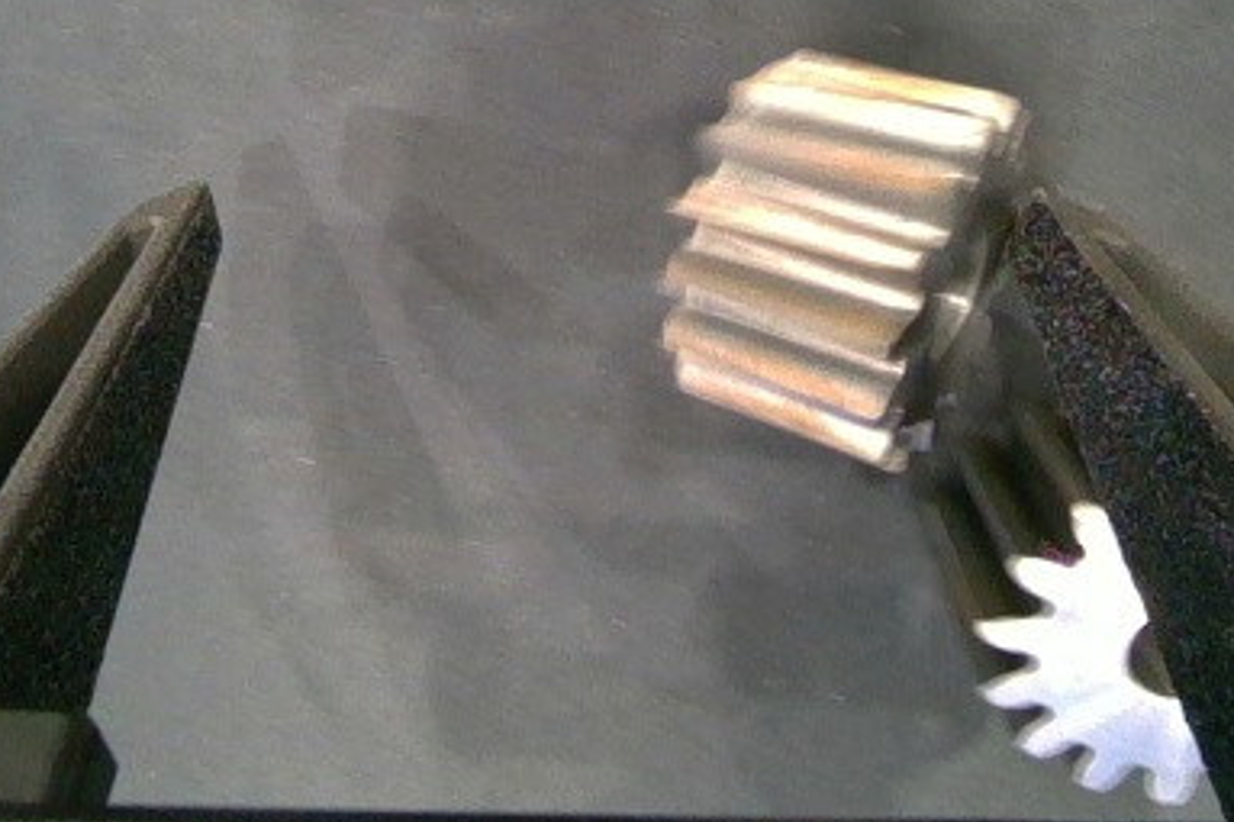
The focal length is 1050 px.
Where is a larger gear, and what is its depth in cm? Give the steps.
Location: (1090, 688)
Endpoints: (990, 702), (1136, 649)
Size in the image = sqrt((1136 - 990)**2 + (702 - 649)**2) = 155 px
Real size ~ 1.9 cm
Depth = focal length * real size / size in the image = 1050 * 1.9 / 155 = 12.9 cm
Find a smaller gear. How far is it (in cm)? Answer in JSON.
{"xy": [836, 262], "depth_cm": 12.3}
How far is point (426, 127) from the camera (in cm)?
14.7
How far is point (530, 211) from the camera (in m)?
0.150
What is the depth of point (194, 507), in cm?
17.5
